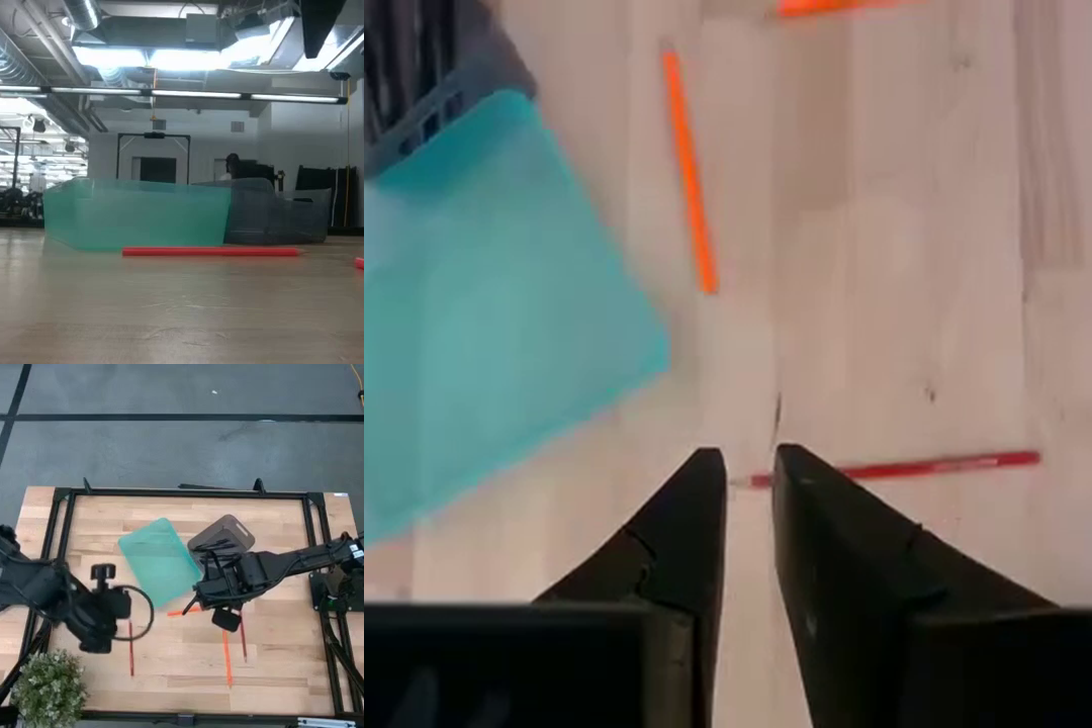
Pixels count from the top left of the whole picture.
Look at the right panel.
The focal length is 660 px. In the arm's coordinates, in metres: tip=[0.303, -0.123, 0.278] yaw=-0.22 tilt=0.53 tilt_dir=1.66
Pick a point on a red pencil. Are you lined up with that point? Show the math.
Red pencil: pixel (894, 470)
Spot straight below the gripper: (782, 477)
Gap right in the picture ≈ 0.066 m
Gap up in the picture ≈ 0.003 m
Picture right, in the arm's axes = (cos(yaw), sin(yaw)) = (cos(-0.22), sin(-0.22)) = (0.976, -0.218)
Picture up, in the arm's axes = (-sin(yaw), cos(yaw)) = (0.218, 0.976)
Move = gap right × picture right + gap up × picture up = 0.066 × (0.976, -0.218) + 0.003 × (0.218, 0.976) = (0.065, -0.011) m
New position = tip + move = (0.303, -0.123) + (0.065, -0.011) = (0.368, -0.134) m
Distance to move = √(0.065² + (-0.011)²) = 0.066 m
Lined up (within 0.02 m)? 0.066 ≥ 0.02, so no
